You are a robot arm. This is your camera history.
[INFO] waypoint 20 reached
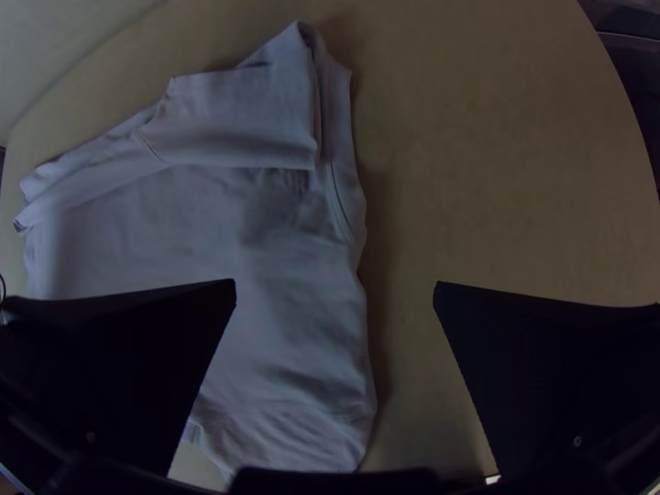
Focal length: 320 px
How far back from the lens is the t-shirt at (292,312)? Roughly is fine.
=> Approx. 10 inches
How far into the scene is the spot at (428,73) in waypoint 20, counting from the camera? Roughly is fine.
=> Approx. 9 inches
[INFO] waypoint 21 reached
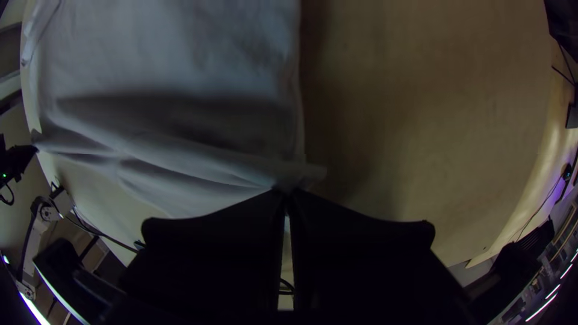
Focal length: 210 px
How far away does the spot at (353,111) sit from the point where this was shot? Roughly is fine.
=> Approx. 5 inches
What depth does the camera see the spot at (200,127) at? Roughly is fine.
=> Approx. 5 inches
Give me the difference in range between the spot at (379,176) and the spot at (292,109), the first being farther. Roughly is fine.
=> Approx. 1 inch
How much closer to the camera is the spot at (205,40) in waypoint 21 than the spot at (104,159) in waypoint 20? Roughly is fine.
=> 8 inches
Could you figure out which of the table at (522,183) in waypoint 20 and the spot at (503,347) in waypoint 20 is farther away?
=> The table at (522,183) in waypoint 20
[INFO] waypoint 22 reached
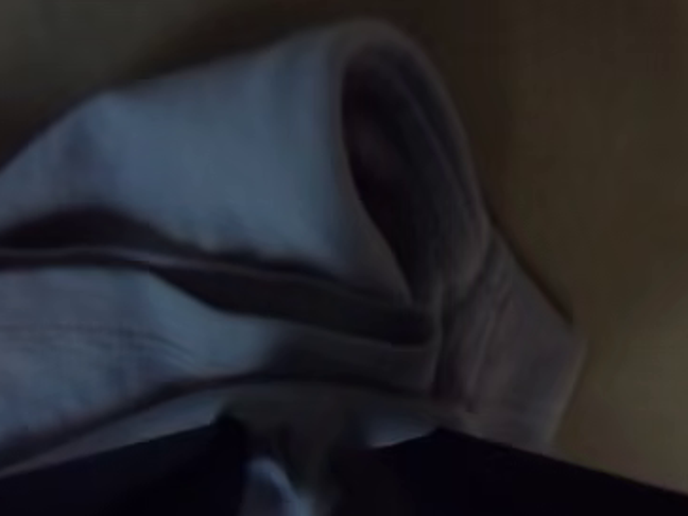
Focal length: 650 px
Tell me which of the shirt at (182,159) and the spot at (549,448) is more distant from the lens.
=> The spot at (549,448)
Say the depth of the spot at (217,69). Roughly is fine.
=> Approx. 3 inches
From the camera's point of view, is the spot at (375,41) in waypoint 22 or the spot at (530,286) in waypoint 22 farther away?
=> The spot at (530,286) in waypoint 22
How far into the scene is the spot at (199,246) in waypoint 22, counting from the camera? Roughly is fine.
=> Approx. 4 inches
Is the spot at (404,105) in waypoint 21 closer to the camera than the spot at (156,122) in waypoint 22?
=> No
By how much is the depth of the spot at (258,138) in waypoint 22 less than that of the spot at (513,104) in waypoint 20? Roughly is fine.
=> 5 inches
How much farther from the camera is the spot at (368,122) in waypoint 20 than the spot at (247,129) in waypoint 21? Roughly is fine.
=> 5 inches
